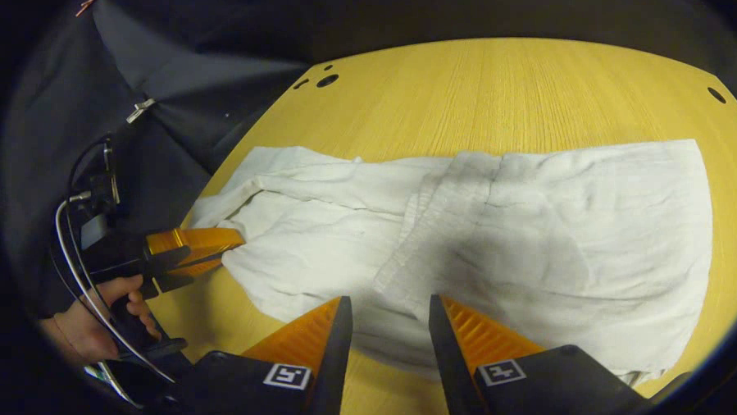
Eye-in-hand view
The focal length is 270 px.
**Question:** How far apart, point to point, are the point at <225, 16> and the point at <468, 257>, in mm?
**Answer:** 773

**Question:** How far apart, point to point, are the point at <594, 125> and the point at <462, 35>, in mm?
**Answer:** 370

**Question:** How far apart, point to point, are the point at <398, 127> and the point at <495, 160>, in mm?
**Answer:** 151

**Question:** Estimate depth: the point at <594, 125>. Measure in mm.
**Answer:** 208

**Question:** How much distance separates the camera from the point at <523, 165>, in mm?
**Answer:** 210

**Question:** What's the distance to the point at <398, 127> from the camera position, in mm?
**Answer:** 332

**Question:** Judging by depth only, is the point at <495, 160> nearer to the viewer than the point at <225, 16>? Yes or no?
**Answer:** Yes

